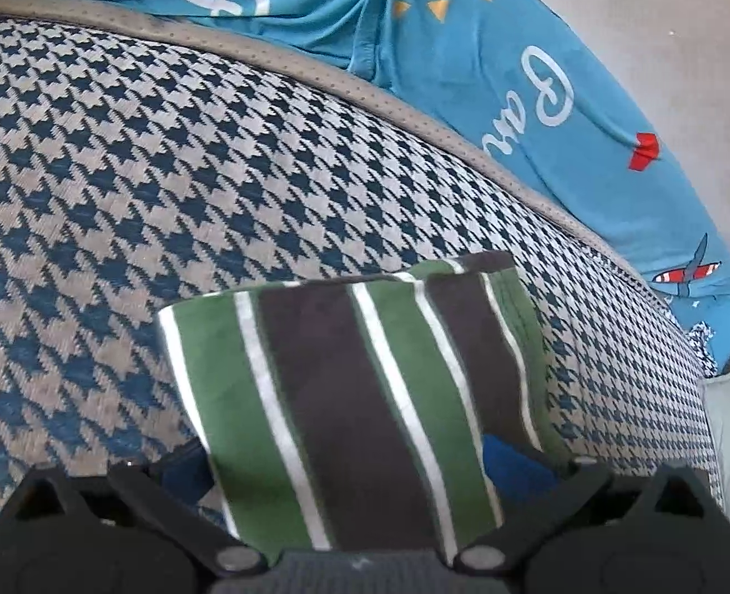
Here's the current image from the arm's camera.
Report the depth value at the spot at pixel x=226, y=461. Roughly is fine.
Approx. 120 millimetres.

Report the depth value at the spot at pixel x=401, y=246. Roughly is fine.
Approx. 250 millimetres.

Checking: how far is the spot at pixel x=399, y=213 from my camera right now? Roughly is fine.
Approx. 265 millimetres.

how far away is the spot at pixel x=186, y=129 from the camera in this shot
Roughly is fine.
Approx. 201 millimetres.

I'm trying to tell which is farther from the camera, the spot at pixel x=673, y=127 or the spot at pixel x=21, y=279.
The spot at pixel x=673, y=127.

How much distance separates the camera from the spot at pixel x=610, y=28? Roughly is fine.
Approx. 341 millimetres.

